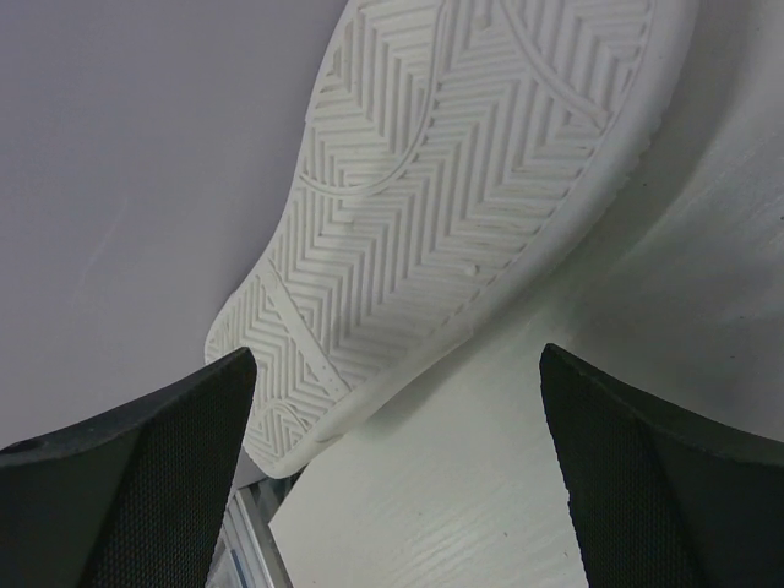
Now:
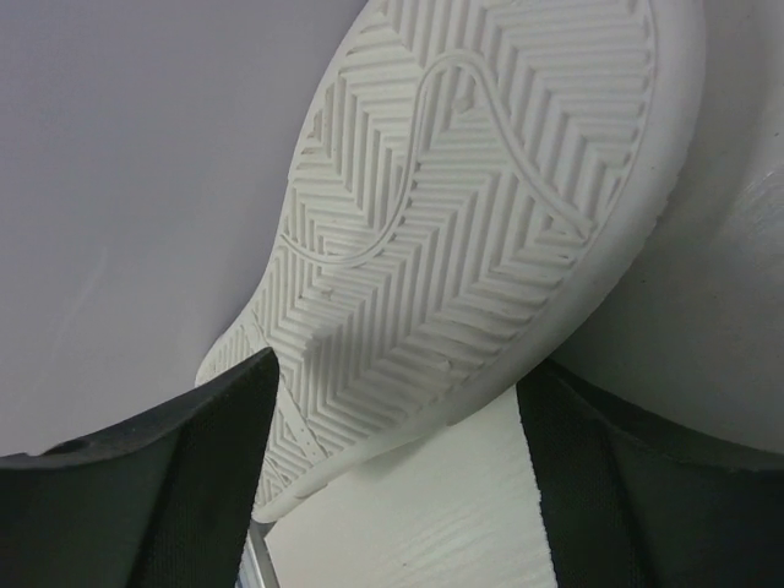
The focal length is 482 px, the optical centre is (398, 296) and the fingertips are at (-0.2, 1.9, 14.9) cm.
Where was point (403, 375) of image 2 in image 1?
[429, 289]
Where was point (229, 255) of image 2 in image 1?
[246, 203]
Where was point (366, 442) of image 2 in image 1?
[391, 367]
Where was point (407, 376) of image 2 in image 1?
[432, 290]
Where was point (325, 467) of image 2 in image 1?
[348, 402]
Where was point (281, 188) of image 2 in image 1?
[298, 131]
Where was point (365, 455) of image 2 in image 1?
[390, 382]
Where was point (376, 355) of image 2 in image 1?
[401, 276]
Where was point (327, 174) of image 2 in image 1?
[347, 108]
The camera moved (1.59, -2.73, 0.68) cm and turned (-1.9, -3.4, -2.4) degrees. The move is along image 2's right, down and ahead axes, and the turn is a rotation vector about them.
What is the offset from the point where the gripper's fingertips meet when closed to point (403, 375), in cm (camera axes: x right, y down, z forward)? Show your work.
In image 1: (429, 289)
Lens distortion: small
Without the rotation = (429, 289) rotated by (1.9, 3.4, 2.4) degrees = (459, 275)
Parallax in y = 275 - 375 = -100 px
Pixels from centre = 275 - 296 = -21 px
Depth = (focal length · move down - pixels from centre · move ahead) / parallax = (482 · (-2.73) - (-21) · 0.68) / (-100) = (-1315.86 - (-14.28)) / (-100) = -1301.58 / (-100) = 13.0 cm
Right of the camera = (x - centre x) · depth / focal length = (403 - 398) · 13.0 / 482 = 0.1 cm
Down from the camera = (y - centre y) · depth / focal length = (375 - 296) · 13.0 / 482 = 2.1 cm
From the fingertips = (right, down, depth) - fingertips = (0.1, 2.1, 13.0) - (-0.2, 1.9, 14.9) = (0.3, 0.2, -1.9) cm
Between the fingers? maybe
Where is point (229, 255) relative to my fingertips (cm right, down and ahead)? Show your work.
In image 1: (246, 203)
Lens distortion: small
Without the rotation = (246, 203) rotated by (1.9, 3.4, 2.4) degrees = (280, 182)
Parallax in y = 182 - 255 = -73 px
Pixels from centre = 182 - 296 = -114 px
Depth = (focal length · move down - pixels from centre · move ahead) / parallax = (482 · (-2.73) - (-114) · 0.68) / (-73) = (-1315.86 - (-77.52)) / (-73) = -1238.34 / (-73) = 17.0 cm
Right of the camera = (x - centre x) · depth / focal length = (229 - 398) · 17.0 / 482 = -6.0 cm
Down from the camera = (y - centre y) · depth / focal length = (255 - 296) · 17.0 / 482 = -1.4 cm
From the fingertips = (right, down, depth) - fingertips = (-6.0, -1.4, 17.0) - (-0.2, 1.9, 14.9) = (-5.8, -3.3, 2.1) cm
Between the fingers? no
